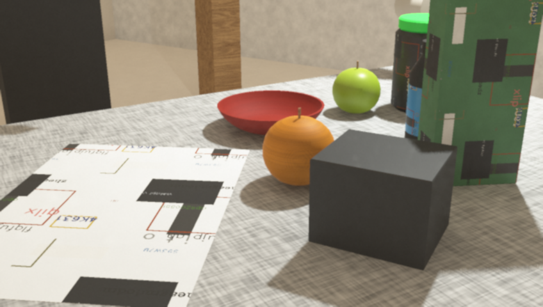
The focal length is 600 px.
Question: how far between the bowl at column 267, row 109 and the box at column 381, row 196
Answer: 0.370 meters.

Question: how far between the surface at column 413, row 133 and the surface at column 12, row 198
Answer: 0.418 meters.

Question: how far between the surface at column 268, row 105 and the surface at column 461, row 210
Answer: 0.329 meters.

Question: how far between the surface at column 137, row 210 and the surface at column 476, row 147
Answer: 0.317 meters.

Question: Let me know how far beyond the box at column 381, row 196 the bowl at column 267, row 109 sits along the viewing direction.
Answer: 0.349 meters.

